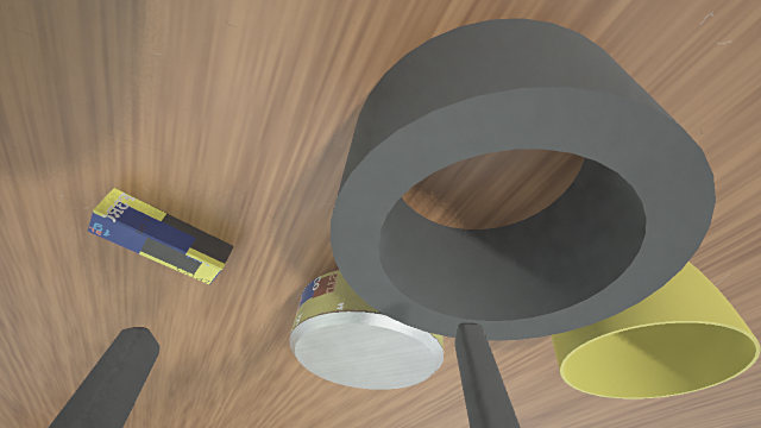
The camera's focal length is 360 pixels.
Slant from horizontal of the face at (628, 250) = 90 degrees
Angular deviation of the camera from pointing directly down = 44 degrees
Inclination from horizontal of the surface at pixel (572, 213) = 90 degrees
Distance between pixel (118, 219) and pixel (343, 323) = 11.3 cm
